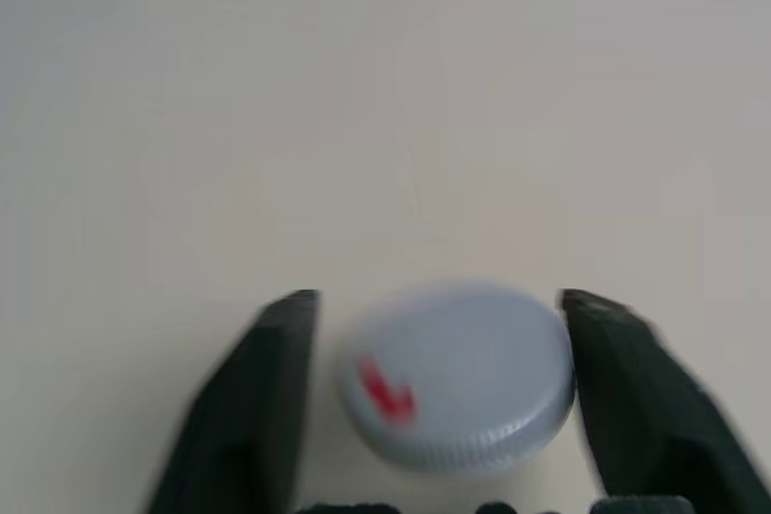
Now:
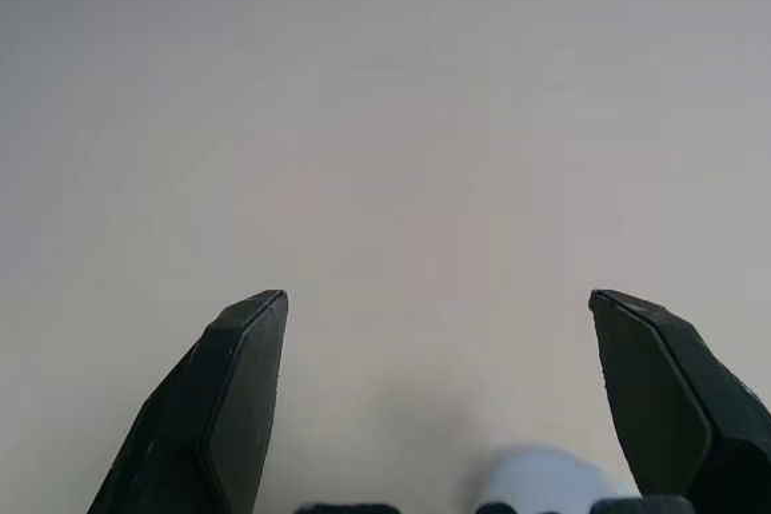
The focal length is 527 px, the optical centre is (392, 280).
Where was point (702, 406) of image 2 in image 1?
on the gripper
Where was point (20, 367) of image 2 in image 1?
out of view
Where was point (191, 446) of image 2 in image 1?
on the gripper
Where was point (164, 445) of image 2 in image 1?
on the gripper
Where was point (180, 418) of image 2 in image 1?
on the gripper
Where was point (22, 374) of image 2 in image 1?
out of view
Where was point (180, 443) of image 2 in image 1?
on the gripper
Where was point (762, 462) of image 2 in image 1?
on the gripper
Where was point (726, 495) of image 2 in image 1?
on the gripper
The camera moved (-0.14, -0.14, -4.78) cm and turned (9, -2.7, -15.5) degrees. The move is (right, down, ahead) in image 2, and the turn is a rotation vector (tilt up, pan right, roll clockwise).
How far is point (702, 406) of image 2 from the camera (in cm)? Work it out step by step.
Match in image 1: it moves with the camera, so can't triangulate
Estimated depth: about 8.2 cm
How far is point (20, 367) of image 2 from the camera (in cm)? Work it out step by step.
Match in image 1: out of view, so can't triangulate
Estimated depth: about 24.0 cm
